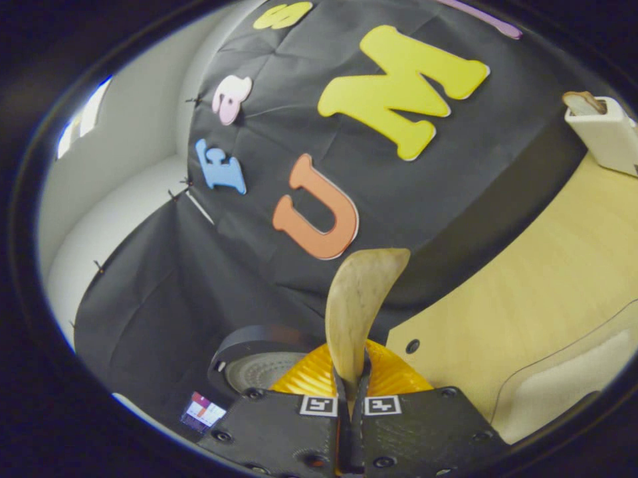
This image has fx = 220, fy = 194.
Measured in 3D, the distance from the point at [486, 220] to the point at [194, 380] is 154.3 cm.
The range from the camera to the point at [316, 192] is 66.2 cm.
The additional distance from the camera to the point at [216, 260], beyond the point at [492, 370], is 73.8 cm.
